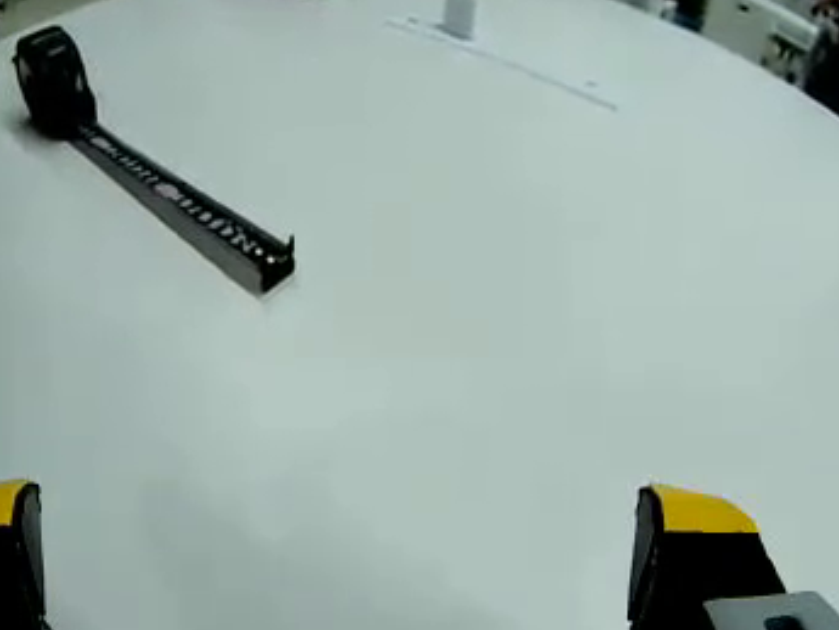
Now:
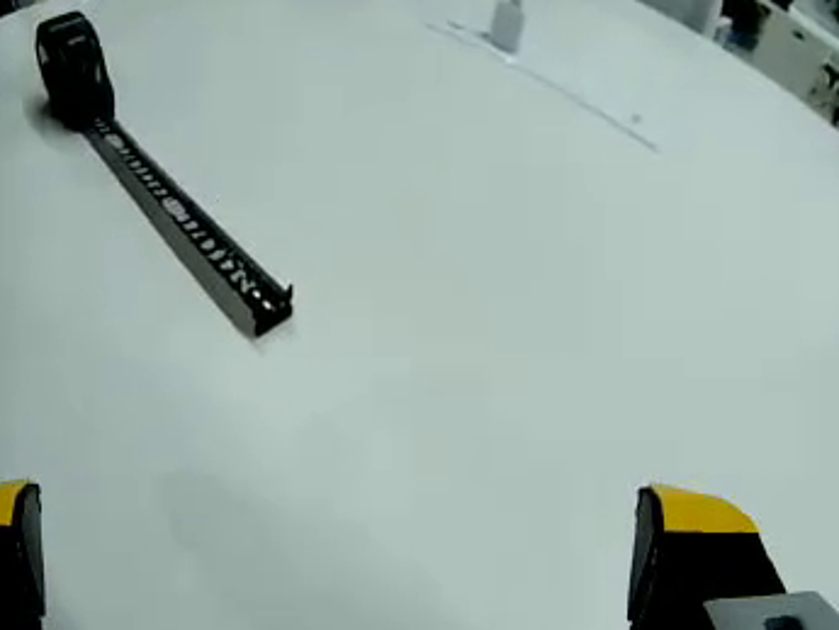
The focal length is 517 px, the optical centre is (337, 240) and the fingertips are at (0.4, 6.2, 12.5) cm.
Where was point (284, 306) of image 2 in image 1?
[287, 260]
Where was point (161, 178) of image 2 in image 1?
[152, 168]
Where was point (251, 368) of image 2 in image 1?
[256, 328]
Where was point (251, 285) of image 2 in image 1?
[253, 245]
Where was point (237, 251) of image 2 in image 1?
[235, 219]
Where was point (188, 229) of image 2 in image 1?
[184, 206]
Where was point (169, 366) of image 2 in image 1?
[176, 329]
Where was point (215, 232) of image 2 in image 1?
[211, 205]
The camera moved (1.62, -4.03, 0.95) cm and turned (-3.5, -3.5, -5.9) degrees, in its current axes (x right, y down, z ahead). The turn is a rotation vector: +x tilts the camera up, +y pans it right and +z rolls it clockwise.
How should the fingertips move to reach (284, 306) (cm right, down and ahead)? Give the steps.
Match in image 1: (287, 260)
Lens distortion: small
Corrected for the turn = (287, 260) rotated by (3.5, 3.5, 5.9) degrees = (319, 225)
Disparity in y = 225 - 306 = -81 px
Pixels from centre = 225 - 240 = -15 px
Depth = (focal length * move down - pixels from centre * move ahead) / disparity = (517 * (-4.03) - (-15) * 0.95) / (-81) = (-2083.51 - (-14.25)) / (-81) = -2069.26 / (-81) = 25.5 cm
Right of the camera = (x - centre x) * depth / focal length = (284 - 337) * 25.5 / 517 = -2.6 cm
Down from the camera = (y - centre y) * depth / focal length = (306 - 240) * 25.5 / 517 = 3.3 cm
From the fingertips = (right, down, depth) - fingertips = (-2.6, 3.3, 25.5) - (0.4, 6.2, 12.5) = (-3.0, -2.9, 13.0) cm
Between the fingers? no
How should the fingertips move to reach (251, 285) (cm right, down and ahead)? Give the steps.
Match in image 1: (253, 245)
Lens distortion: small
Corrected for the turn = (253, 245) rotated by (3.5, 3.5, 5.9) degrees = (287, 207)
Disparity in y = 207 - 285 = -78 px
Pixels from centre = 207 - 240 = -33 px
Depth = (focal length * move down - pixels from centre * move ahead) / disparity = (517 * (-4.03) - (-33) * 0.95) / (-78) = (-2083.51 - (-31.35)) / (-78) = -2052.16 / (-78) = 26.3 cm
Right of the camera = (x - centre x) * depth / focal length = (251 - 337) * 26.3 / 517 = -4.4 cm
Down from the camera = (y - centre y) * depth / focal length = (285 - 240) * 26.3 / 517 = 2.3 cm
From the fingertips = (right, down, depth) - fingertips = (-4.4, 2.3, 26.3) - (0.4, 6.2, 12.5) = (-4.8, -3.9, 13.8) cm
Between the fingers? no
